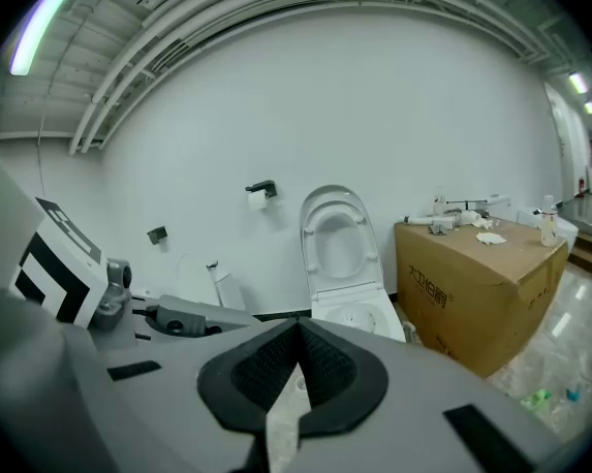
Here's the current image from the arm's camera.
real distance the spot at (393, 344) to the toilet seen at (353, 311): 745 millimetres
